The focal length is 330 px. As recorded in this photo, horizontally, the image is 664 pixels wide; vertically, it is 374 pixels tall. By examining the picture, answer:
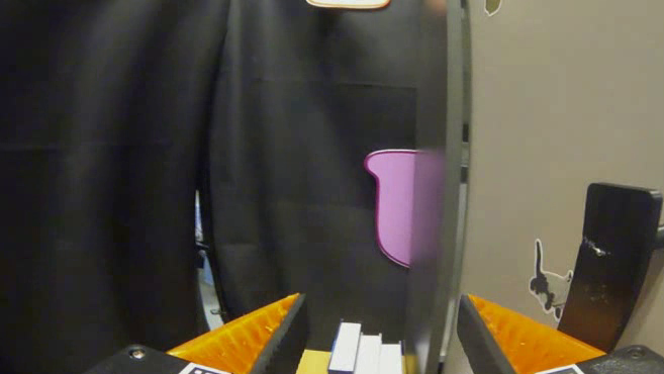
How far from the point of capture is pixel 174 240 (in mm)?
531

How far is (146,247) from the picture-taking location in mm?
465

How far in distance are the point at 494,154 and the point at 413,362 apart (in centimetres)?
35.0

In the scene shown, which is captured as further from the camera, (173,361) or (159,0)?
(159,0)

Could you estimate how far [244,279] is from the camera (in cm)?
65.8

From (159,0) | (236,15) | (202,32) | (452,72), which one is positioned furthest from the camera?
(236,15)

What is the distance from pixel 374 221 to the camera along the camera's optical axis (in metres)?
0.660

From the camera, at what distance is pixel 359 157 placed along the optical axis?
0.638 meters

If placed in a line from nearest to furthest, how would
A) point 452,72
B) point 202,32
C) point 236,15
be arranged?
point 452,72, point 202,32, point 236,15

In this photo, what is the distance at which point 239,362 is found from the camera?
9.1 centimetres

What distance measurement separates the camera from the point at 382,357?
0.453 meters

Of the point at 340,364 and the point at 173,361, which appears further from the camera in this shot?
the point at 340,364

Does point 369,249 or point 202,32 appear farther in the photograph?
point 369,249

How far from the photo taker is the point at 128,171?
1.391 feet

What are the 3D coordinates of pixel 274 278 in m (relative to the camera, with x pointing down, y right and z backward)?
(0.227, -0.131, -0.678)

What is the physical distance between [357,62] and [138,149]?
0.445m

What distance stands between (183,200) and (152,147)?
13.2cm

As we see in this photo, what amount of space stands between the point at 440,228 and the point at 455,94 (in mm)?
141

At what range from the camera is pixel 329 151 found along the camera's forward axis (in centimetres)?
64.3

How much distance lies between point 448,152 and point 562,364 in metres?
0.227

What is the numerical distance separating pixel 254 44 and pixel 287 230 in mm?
448

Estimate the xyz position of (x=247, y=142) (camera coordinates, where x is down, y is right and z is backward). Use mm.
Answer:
(-99, -173, -632)

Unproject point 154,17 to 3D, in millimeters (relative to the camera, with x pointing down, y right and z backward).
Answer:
(-293, -306, -398)
